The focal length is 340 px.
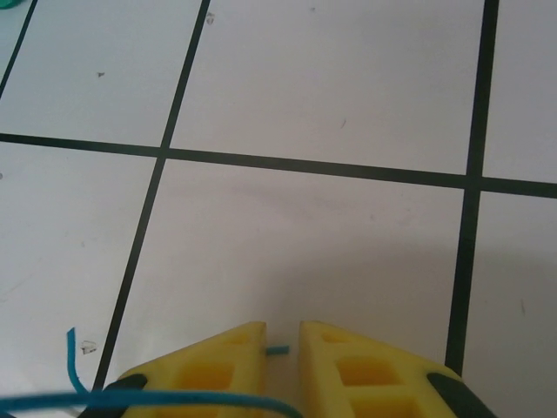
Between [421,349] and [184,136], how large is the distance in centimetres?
10.0

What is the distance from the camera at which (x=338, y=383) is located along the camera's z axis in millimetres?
61

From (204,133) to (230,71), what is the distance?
0.025m

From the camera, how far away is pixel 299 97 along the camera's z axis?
4.40 inches

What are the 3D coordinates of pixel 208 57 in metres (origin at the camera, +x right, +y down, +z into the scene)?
(-0.026, -0.057, 0.127)

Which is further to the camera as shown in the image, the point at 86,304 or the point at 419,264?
the point at 86,304

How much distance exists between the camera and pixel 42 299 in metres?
0.124

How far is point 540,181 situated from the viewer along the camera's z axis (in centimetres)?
8.6

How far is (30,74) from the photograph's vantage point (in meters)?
0.156

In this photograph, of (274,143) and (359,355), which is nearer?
(359,355)

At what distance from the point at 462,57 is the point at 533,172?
39mm

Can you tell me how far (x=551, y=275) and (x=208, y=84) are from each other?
0.117 m

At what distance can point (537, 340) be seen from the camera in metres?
0.079

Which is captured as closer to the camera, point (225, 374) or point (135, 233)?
point (225, 374)

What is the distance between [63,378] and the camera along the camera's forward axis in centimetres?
11.3

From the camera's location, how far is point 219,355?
0.234ft

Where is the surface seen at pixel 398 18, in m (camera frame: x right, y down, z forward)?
(0.038, -0.061, 0.108)

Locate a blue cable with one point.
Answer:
(277, 350)
